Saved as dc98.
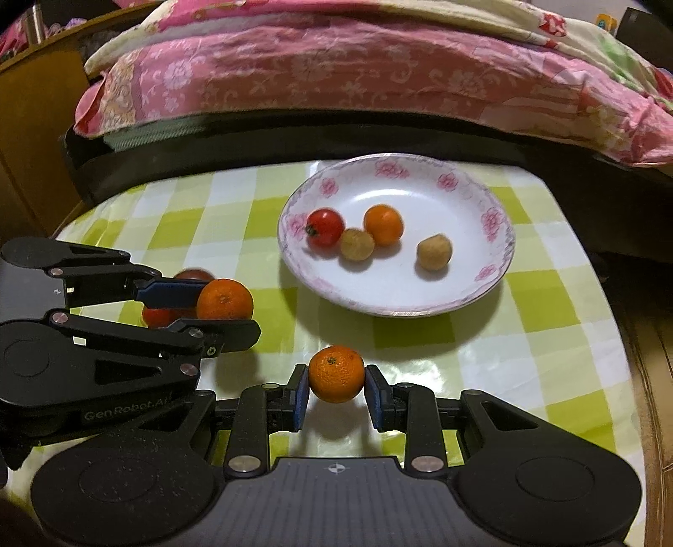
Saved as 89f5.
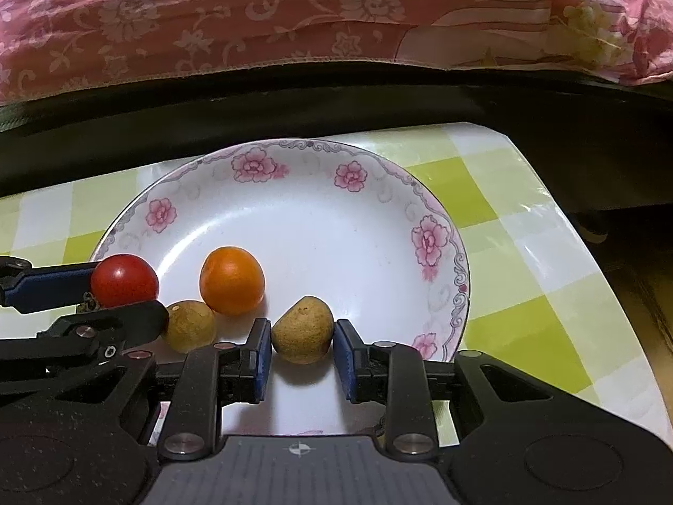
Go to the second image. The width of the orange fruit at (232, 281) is 3.0 cm.
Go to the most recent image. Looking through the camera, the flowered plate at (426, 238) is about 18.2 cm away.
